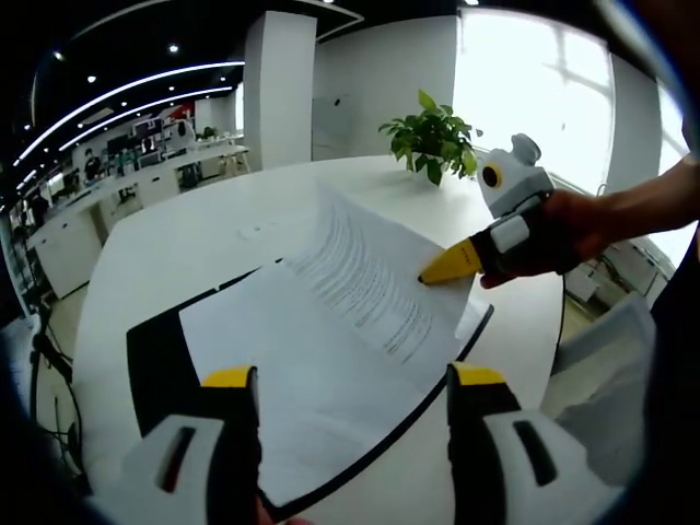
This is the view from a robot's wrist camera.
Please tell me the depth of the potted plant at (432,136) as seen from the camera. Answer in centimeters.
73
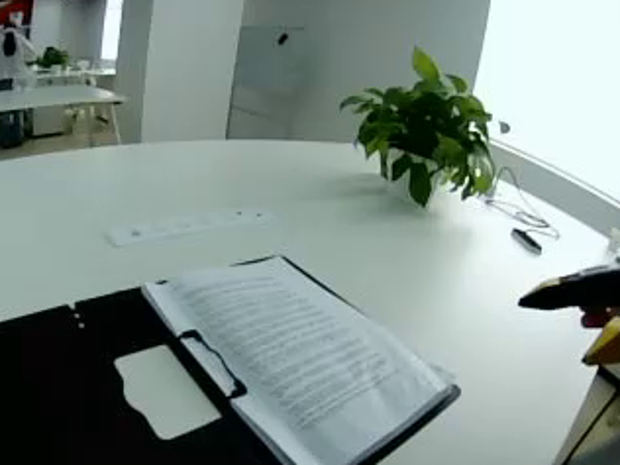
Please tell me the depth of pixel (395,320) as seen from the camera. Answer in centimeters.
51
